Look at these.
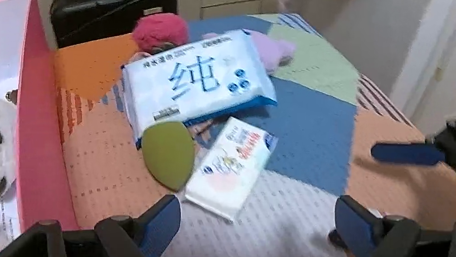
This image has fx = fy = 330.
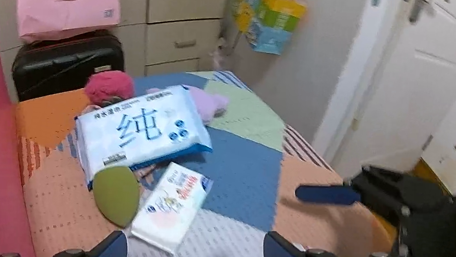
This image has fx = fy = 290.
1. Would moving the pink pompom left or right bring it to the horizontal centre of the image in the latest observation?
right
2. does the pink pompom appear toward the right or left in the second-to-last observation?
left
